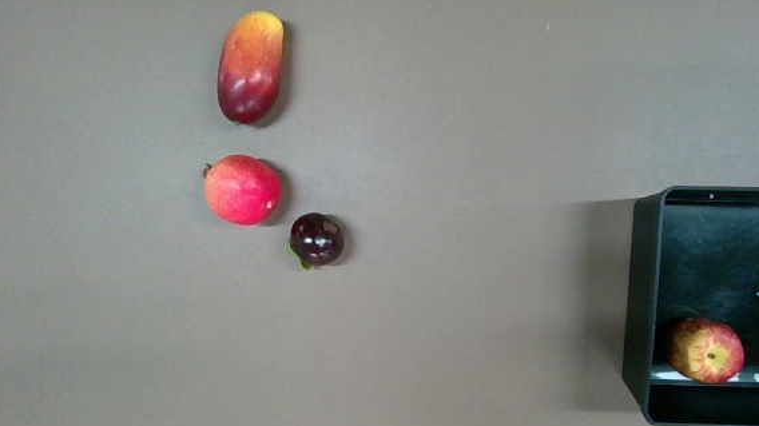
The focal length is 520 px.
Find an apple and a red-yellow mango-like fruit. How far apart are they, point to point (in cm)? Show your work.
Apple: pixel (704, 347), depth ≈ 54.6 cm
Red-yellow mango-like fruit: pixel (250, 60), depth ≈ 54.5 cm
Difference in the image plane ≈ 56.9 cm
Depth difference = 54.6 - 54.5 = 0.1 cm
Distance = √(difference in the image plane² + depth difference²) = √(56.9² + 0.1²) = 56.9 cm
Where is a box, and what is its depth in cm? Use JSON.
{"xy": [710, 247], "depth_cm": 59.5}
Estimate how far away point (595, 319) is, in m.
0.616
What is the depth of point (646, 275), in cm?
53.4
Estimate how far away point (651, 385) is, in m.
0.618
